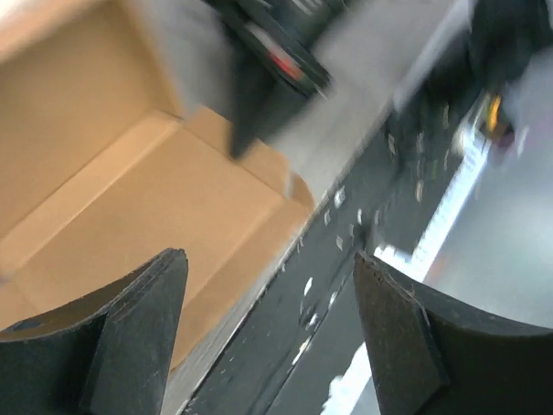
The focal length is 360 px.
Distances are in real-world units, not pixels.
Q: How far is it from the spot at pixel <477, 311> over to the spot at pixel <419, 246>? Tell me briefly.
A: Straight line: 12.3 inches.
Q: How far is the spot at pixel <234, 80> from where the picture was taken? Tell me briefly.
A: That's 11.7 inches.
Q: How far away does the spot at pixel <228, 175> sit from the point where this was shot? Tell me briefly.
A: About 13.3 inches from the camera.
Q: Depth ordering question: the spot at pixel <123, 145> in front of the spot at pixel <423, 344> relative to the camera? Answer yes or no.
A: No.
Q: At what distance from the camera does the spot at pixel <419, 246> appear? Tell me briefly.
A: Estimated at 14.8 inches.
